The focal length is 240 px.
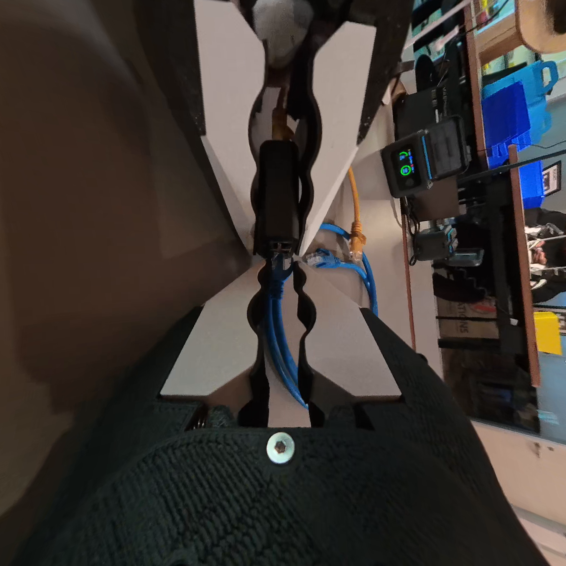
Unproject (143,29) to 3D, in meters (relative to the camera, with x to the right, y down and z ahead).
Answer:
(-0.069, -0.126, 0.118)

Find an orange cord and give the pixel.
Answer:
[355,208]

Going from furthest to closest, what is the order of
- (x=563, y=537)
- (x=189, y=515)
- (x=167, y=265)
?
(x=563, y=537), (x=167, y=265), (x=189, y=515)

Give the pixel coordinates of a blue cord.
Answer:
(277, 288)

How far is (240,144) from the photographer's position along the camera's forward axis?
0.10 m

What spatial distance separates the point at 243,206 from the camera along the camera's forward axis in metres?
0.12

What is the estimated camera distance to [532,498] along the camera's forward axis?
9.156ft

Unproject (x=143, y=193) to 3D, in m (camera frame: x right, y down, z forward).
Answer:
(-0.066, -0.042, 0.112)

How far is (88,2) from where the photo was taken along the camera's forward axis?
102mm

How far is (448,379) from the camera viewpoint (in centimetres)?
335.4

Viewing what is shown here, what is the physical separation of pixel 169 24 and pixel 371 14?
0.245ft

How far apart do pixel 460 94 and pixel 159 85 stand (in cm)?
193.3

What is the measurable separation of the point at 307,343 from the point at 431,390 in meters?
0.04

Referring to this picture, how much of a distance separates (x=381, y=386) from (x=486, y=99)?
1986 mm

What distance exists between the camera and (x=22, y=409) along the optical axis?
0.08m

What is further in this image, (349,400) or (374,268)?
(374,268)

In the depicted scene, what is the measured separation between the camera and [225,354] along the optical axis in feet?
0.25

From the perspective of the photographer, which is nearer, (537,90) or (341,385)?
(341,385)

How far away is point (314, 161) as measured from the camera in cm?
11.2
